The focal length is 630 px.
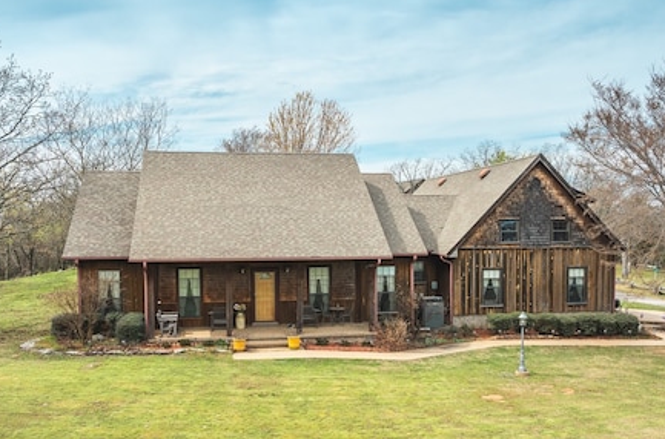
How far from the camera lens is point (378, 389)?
1535 centimetres

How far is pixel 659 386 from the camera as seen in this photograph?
640 inches

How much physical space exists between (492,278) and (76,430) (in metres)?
16.6

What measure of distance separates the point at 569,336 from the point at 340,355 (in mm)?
9293

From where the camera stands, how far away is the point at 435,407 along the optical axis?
1380 centimetres

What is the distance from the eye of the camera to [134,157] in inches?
2024

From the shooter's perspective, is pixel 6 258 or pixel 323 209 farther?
pixel 6 258

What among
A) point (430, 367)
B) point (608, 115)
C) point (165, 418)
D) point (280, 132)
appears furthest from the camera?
point (280, 132)

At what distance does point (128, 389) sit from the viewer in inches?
583

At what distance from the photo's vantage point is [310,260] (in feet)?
69.2

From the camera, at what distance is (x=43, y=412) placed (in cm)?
1267

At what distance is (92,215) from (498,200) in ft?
49.1

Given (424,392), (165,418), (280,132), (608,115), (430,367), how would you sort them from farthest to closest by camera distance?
(280,132) > (608,115) > (430,367) > (424,392) > (165,418)

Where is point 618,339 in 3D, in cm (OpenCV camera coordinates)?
(1040, 439, 2297)

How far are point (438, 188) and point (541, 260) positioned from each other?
295 inches

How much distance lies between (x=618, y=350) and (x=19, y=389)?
17.9 metres

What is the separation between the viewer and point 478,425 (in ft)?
41.0

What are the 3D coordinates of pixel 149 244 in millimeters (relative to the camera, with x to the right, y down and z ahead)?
(-5957, 830, 20610)

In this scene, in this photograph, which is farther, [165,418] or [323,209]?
[323,209]

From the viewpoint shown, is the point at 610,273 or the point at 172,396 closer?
the point at 172,396

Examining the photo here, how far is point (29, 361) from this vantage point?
59.4 ft

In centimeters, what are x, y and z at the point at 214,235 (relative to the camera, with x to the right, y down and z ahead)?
(-402, 55, 2149)

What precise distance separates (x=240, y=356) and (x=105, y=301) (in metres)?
5.84
